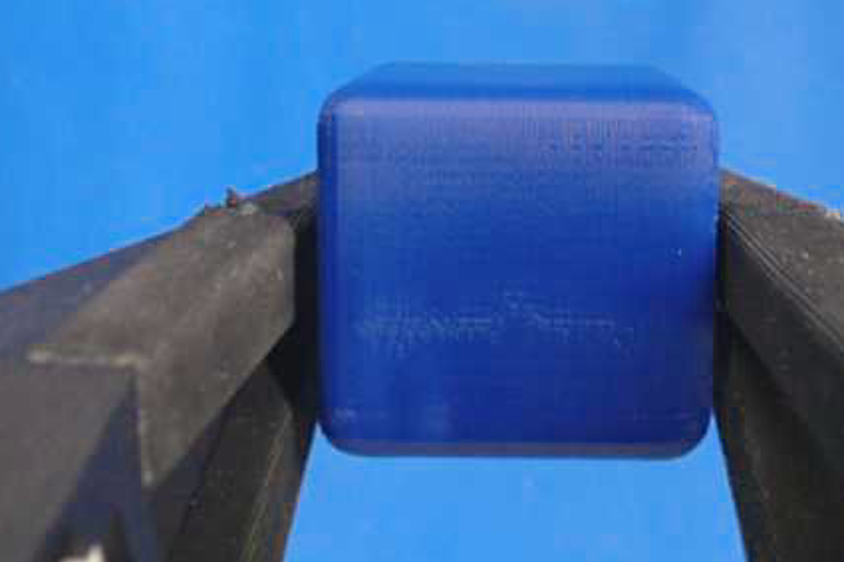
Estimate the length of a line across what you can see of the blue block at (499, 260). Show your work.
Actual size: about 4.1 cm
Edges: (319, 259), (716, 262)
Apparent size = sqrt((716 - 319)^2 + (262 - 259)^2) = 397 px
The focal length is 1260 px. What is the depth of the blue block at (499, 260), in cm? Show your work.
Distance from the camera = focal length * actual size / apparent size = 1260 * 4.1 / 397 = 13.0 cm
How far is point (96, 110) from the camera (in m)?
0.359
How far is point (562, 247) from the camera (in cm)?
13.1
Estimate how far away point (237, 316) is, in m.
0.117
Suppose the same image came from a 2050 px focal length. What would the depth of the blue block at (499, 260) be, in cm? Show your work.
Distance from the camera = focal length * actual size / apparent size = 2050 * 4.1 / 397 = 21.2 cm
